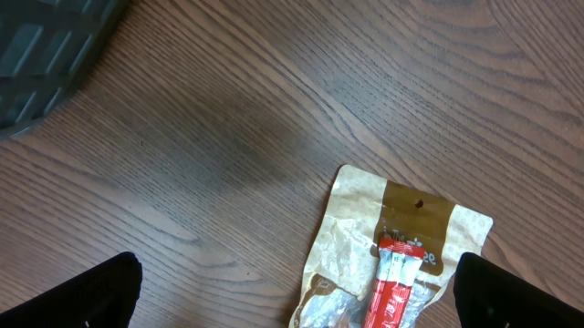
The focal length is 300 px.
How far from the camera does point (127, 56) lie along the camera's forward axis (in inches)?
8.33

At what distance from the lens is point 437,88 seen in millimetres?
235

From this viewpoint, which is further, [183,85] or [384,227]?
[384,227]

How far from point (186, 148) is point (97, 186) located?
0.262 ft

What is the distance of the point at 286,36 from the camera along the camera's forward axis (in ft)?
0.709

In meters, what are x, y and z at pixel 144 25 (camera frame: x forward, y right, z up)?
(0.207, -0.105, 0.099)

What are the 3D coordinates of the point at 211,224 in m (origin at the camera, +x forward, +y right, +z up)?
(0.252, -0.069, -0.051)

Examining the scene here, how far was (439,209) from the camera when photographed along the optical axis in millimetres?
258

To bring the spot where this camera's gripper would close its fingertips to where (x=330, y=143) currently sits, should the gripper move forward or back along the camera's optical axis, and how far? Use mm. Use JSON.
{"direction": "forward", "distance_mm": 144}

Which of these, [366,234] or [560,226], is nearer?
[366,234]

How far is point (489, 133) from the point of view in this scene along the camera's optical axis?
0.248m

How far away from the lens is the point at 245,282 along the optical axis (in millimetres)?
269

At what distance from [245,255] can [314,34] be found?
7.50 inches

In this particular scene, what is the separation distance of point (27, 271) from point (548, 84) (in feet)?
1.525

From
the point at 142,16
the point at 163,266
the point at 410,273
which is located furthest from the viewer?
the point at 163,266

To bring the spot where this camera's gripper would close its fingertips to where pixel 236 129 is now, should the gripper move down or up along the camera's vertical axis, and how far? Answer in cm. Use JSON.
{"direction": "up", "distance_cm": 6.1}

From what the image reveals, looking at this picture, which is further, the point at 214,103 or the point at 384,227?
the point at 384,227

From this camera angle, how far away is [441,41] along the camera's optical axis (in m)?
0.225

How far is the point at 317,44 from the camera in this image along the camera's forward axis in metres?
0.219

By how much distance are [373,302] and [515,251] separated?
15.6 cm

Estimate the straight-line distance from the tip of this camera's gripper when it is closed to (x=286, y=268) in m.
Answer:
0.183

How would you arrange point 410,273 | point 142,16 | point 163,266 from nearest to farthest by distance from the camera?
1. point 142,16
2. point 410,273
3. point 163,266

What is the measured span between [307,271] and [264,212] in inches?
2.64

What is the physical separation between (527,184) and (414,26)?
17.6 centimetres

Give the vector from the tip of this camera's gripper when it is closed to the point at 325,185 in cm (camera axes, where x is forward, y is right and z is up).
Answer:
(15.4, 2.8, 1.7)

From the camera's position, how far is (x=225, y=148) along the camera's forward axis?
0.770ft

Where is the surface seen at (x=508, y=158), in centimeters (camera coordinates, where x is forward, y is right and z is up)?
(25.5, 18.8, 0.5)
